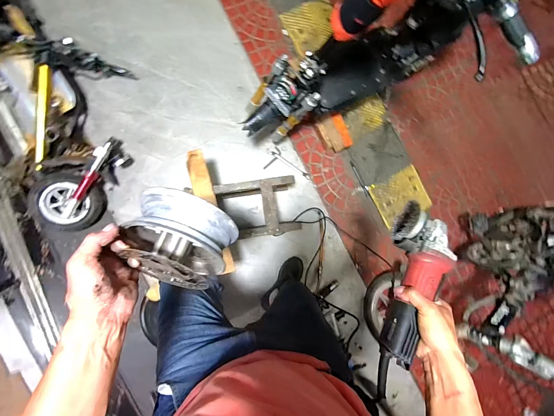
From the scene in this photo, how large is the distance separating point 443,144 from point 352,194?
0.59 meters

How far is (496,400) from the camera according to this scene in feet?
4.69

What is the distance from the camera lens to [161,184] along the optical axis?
129.6 cm

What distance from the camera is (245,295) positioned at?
4.318 feet

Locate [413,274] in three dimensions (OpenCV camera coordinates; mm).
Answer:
(250, 122, 505)

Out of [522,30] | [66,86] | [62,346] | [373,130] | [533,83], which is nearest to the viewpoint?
[62,346]

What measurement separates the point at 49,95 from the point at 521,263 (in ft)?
6.91

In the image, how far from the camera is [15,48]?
105.9 centimetres

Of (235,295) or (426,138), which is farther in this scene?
(426,138)

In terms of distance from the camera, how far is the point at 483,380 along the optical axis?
1.46 meters

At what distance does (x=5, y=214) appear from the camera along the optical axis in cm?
116.5

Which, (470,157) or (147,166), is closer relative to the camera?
(147,166)

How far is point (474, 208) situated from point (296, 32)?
1311 mm

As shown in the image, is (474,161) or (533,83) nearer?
(474,161)

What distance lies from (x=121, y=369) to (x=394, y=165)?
1.65 m

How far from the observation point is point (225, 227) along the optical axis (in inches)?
16.56

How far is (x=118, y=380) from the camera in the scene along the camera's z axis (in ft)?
4.02

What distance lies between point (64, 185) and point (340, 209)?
1219 millimetres

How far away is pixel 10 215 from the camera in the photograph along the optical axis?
3.845 feet

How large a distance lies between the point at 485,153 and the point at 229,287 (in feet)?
5.01

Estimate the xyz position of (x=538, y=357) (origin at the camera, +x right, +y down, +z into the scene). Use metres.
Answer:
(0.781, 0.445, 0.821)

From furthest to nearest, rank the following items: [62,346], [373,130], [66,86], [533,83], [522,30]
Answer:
[533,83] → [373,130] → [66,86] → [522,30] → [62,346]

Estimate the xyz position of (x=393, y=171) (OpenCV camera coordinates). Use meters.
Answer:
(0.616, -0.194, 1.458)
